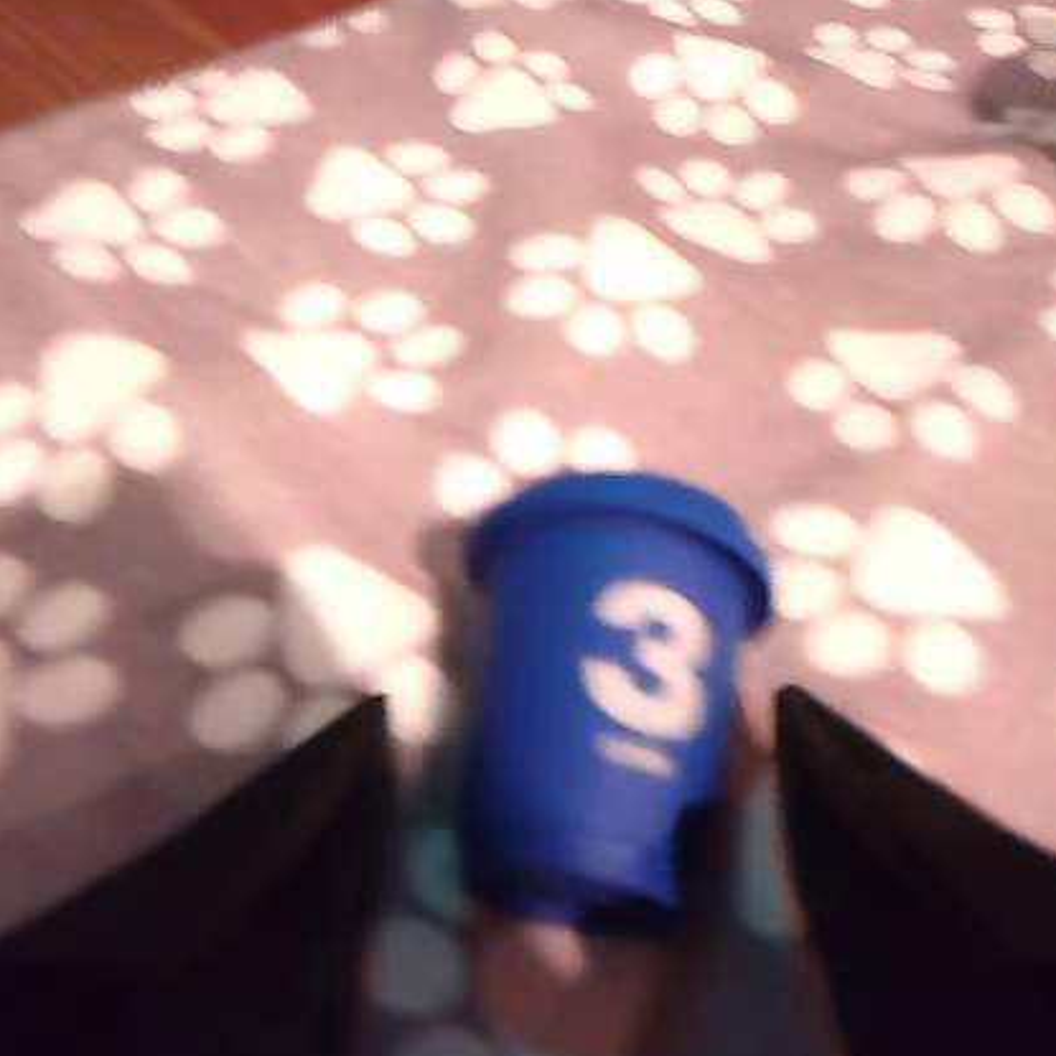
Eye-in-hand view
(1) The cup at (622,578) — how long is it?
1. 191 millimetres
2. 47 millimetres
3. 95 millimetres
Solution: 2.
